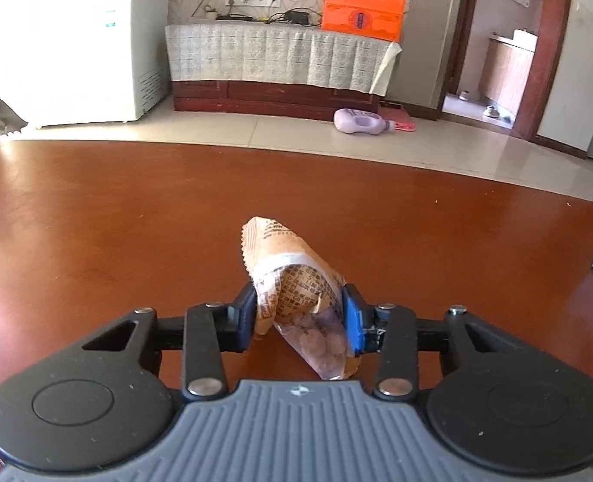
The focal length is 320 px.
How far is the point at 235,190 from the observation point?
276mm

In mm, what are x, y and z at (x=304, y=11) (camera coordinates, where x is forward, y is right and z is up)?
(1614, 43, 1399)

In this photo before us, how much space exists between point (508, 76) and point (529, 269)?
10.737 feet

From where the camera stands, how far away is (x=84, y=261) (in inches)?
7.63

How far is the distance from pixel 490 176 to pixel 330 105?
947mm

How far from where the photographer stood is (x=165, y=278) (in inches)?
7.69

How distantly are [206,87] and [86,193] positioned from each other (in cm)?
157.8

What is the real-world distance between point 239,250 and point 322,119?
1.641 metres

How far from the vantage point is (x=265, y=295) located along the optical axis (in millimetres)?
122

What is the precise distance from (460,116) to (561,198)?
230.5 cm

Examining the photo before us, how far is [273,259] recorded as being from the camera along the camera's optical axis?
0.411ft

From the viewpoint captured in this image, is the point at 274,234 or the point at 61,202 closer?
the point at 274,234

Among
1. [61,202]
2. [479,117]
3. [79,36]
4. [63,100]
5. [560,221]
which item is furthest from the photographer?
[479,117]

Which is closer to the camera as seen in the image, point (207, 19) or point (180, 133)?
point (180, 133)

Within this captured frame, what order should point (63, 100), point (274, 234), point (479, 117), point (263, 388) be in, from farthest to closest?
point (479, 117), point (63, 100), point (274, 234), point (263, 388)

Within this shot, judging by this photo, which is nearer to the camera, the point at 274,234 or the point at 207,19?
the point at 274,234

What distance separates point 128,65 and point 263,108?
2.567 feet

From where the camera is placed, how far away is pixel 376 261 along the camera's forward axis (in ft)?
0.742

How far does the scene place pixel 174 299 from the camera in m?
0.184

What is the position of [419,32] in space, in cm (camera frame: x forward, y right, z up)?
(161.9, 78.9, 130.6)

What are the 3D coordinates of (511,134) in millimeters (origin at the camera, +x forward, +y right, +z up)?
(2149, 1804, 855)

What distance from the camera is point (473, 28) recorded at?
247.7 centimetres

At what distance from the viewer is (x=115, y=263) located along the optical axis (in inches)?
7.80
